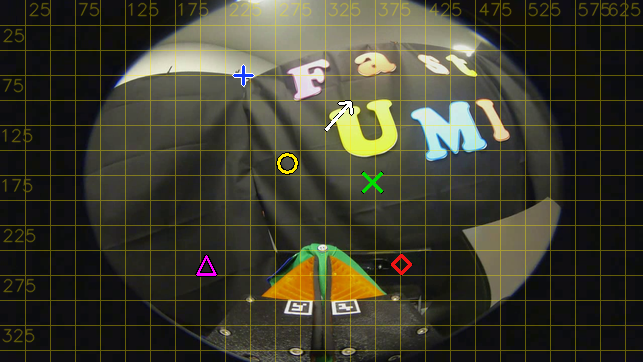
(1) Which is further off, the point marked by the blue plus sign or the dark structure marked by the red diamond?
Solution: point marked by the blue plus sign
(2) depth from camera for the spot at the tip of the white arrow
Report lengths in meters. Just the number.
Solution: 0.762
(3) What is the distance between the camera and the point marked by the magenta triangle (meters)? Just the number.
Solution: 0.476
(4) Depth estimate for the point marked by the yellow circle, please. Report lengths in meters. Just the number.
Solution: 0.810
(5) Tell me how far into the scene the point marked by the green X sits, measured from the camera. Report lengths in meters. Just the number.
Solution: 0.769
